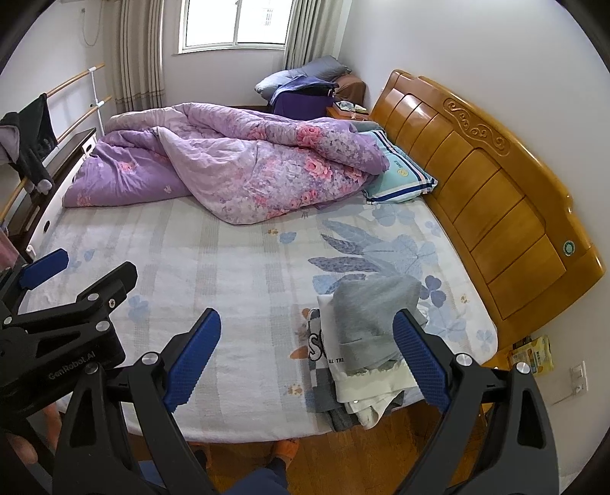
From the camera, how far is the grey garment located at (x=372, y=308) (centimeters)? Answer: About 50 centimetres
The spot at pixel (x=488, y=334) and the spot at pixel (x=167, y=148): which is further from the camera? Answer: The spot at pixel (x=167, y=148)
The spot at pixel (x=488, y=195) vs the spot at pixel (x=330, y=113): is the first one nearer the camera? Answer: Yep
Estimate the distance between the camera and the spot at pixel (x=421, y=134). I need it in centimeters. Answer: About 117 centimetres
